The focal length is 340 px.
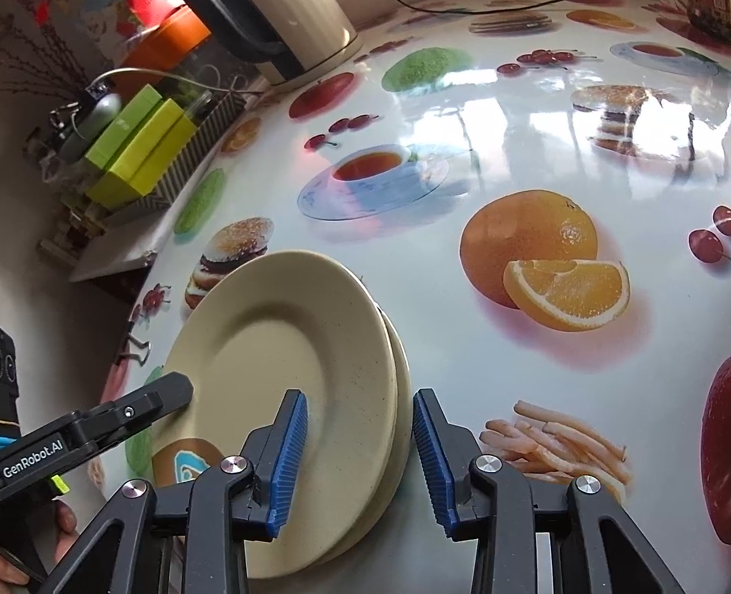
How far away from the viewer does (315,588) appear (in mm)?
106

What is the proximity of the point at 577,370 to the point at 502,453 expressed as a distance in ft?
0.135

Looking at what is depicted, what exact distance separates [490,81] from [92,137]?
548 mm

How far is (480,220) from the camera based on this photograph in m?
0.156

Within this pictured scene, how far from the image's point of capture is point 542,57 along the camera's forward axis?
0.648 ft

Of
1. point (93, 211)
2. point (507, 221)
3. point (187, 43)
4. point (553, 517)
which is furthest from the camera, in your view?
point (93, 211)

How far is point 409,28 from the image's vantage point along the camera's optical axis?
0.338m

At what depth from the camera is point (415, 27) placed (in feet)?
1.088

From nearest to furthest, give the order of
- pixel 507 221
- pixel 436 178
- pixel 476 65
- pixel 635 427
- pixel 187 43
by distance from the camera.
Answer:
pixel 635 427 → pixel 507 221 → pixel 436 178 → pixel 476 65 → pixel 187 43

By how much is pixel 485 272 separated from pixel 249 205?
0.692 feet

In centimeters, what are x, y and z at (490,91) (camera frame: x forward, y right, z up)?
(20.1, 9.0, 14.8)

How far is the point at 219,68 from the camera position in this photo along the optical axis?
47.9 cm

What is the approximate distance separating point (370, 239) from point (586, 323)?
11.7 centimetres

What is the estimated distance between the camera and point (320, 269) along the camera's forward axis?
139 mm

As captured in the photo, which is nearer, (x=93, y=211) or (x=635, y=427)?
(x=635, y=427)

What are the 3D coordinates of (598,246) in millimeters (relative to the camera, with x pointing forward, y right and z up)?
(122, 101, 23)

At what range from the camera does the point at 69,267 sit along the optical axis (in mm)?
729

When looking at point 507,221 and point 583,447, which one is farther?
point 507,221

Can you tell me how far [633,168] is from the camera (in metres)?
0.126

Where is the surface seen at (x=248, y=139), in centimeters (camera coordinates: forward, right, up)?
(35.8, -13.8, 18.9)

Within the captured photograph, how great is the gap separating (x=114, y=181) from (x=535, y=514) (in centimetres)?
56.3

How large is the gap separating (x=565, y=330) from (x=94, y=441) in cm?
19.8

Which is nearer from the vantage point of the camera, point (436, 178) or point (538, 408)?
point (538, 408)
